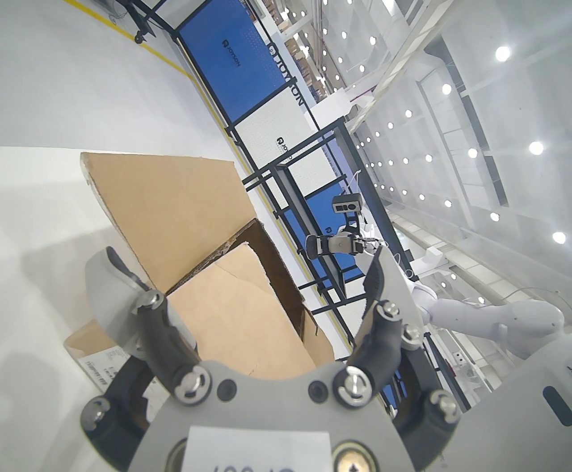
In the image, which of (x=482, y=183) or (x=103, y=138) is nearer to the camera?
(x=103, y=138)

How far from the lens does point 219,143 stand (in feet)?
8.593

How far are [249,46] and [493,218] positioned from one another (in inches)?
236.98

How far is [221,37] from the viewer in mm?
2676

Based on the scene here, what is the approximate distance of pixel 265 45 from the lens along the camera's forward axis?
2592mm

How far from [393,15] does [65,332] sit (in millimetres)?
6113

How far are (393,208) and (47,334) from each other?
7171mm

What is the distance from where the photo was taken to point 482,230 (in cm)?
493.5

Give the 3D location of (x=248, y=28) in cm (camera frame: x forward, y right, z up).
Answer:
(257.1, -31.5, 269.1)

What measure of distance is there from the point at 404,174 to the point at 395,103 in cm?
184.9

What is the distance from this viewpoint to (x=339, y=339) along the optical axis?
3079 mm

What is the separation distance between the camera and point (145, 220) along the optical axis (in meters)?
0.175

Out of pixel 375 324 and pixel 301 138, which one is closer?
pixel 375 324

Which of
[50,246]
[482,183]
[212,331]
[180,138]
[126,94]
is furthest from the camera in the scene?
[482,183]

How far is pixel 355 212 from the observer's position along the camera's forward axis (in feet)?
1.739

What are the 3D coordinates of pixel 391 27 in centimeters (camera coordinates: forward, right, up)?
(388.6, 233.1, 420.3)

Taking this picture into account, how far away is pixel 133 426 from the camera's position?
6.7cm

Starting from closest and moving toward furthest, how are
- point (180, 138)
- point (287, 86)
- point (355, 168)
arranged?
point (355, 168)
point (180, 138)
point (287, 86)

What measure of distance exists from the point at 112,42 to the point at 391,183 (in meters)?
6.526

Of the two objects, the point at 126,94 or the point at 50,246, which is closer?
the point at 50,246

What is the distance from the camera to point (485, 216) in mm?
4741

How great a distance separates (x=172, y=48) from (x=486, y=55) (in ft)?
16.254

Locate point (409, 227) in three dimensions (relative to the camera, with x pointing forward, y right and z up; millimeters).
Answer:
(6095, 3928, 354)
